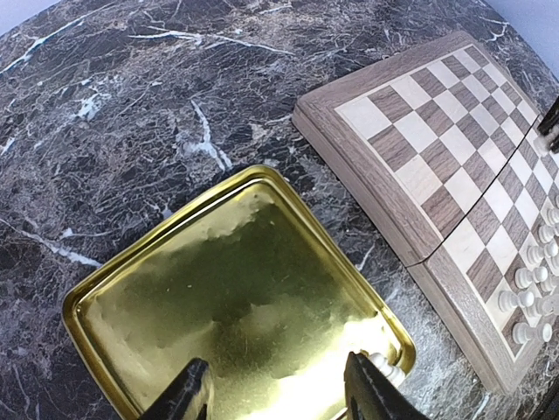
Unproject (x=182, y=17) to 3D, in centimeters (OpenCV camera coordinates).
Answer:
(-9.6, -20.5, 26.3)

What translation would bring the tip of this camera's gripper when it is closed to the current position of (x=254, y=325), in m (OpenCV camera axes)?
(-0.013, 0.016, 0.083)

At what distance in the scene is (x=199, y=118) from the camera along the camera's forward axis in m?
0.22

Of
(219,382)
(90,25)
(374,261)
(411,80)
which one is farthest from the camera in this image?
(90,25)

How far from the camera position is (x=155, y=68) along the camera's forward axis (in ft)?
0.77

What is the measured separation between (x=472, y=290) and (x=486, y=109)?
182mm

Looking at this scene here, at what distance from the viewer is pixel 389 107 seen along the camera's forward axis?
21.4 centimetres

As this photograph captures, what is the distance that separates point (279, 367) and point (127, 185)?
0.530ft

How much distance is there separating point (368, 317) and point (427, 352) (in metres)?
0.06

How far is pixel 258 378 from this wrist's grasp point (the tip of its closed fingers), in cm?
8.8

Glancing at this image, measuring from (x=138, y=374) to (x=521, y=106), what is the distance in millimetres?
443

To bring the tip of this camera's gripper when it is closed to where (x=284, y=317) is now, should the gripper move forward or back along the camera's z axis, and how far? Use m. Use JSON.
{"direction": "forward", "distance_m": 0.086}

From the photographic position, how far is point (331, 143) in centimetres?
19.9

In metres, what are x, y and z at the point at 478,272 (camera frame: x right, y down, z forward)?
(0.148, 0.044, 0.177)

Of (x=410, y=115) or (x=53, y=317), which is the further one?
(x=410, y=115)

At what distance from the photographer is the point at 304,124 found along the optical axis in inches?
8.38

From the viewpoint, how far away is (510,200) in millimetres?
201

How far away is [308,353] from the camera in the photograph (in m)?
0.17

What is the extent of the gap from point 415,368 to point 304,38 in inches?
12.02

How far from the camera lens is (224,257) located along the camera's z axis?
7.37 inches

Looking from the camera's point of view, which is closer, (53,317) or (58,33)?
(53,317)

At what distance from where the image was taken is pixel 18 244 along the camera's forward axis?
174mm

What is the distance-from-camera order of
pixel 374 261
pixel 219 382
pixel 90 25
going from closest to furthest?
pixel 219 382, pixel 374 261, pixel 90 25

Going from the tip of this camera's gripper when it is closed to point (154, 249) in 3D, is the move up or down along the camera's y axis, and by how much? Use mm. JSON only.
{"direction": "up", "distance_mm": 29}

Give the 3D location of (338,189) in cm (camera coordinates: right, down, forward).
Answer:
(4.8, -1.6, 21.4)

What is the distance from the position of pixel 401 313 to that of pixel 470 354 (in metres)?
0.07
